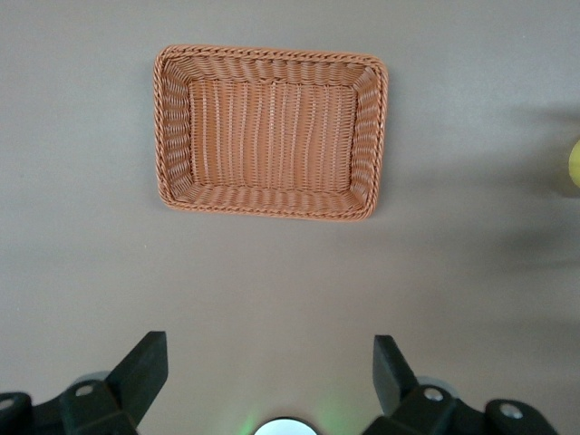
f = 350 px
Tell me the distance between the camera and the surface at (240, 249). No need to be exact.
Around 25 inches.
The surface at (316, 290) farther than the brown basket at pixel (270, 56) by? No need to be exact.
The surface at (316, 290) is 6 inches farther back.
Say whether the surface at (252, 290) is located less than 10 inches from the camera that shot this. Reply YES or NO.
NO
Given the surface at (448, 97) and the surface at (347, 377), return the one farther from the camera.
It's the surface at (347, 377).
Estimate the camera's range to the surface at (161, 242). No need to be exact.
I'd estimate 25 inches.
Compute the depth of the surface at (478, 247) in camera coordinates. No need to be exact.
24 inches or so.
